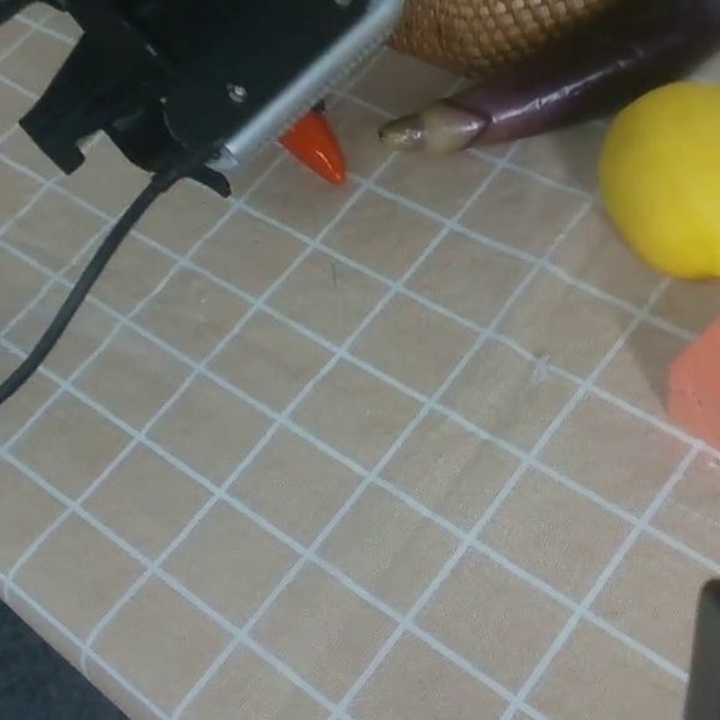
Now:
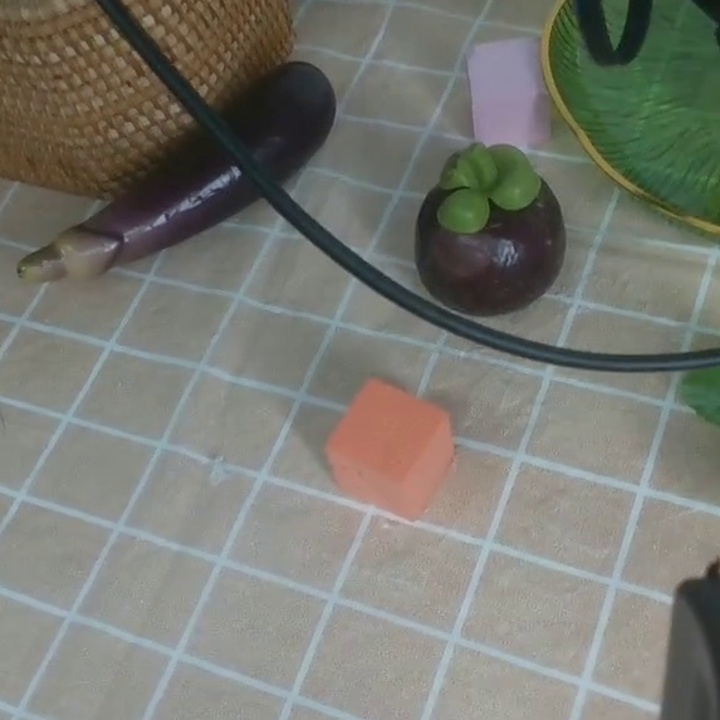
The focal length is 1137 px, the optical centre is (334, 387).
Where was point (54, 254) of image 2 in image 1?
[418, 124]
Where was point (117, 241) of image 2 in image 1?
[483, 122]
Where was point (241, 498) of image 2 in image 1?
[561, 402]
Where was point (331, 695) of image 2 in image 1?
[622, 619]
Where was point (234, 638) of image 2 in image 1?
[530, 538]
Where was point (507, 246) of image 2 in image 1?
out of view
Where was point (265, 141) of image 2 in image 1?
[658, 39]
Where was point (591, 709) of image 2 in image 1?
out of view
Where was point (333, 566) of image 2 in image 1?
[647, 491]
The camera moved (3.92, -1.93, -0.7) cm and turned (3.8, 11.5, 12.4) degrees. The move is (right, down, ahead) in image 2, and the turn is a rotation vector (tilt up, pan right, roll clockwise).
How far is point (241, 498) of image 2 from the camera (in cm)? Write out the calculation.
Match in image 1: (561, 402)
Lens distortion: small
Without the rotation = (561, 402) rotated by (-3.8, -11.5, -12.4) degrees = (338, 452)
Disparity in x = 338 - 241 = 97 px
Pixels from centre = 338 - 334 = 4 px
Depth = (focal length * move right - pixels from centre * move ahead) / disparity = (1137 * 3.92 - 4 * (-0.7)) / 97 = (4457.04 - (-2.8)) / 97 = 4459.84 / 97 = 46.0 cm
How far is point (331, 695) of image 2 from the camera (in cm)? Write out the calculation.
Match in image 1: (622, 619)
Lens distortion: small
Without the rotation = (622, 619) rotated by (-3.8, -11.5, -12.4) degrees = (442, 647)
Disparity in x = 442 - 331 = 111 px
Pixels from centre = 442 - 334 = 108 px
Depth = (focal length * move right - pixels from centre * move ahead) / disparity = (1137 * 3.92 - 108 * (-0.7)) / 111 = (4457.04 - (-75.6)) / 111 = 4532.64 / 111 = 40.8 cm
